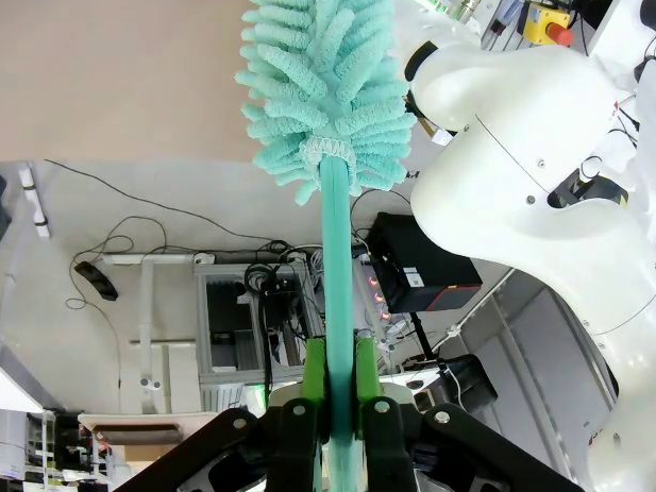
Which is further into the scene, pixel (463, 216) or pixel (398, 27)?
pixel (398, 27)
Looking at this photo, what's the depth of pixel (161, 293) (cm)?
207.0
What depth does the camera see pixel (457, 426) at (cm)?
9.3
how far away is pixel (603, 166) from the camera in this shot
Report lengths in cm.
71.3
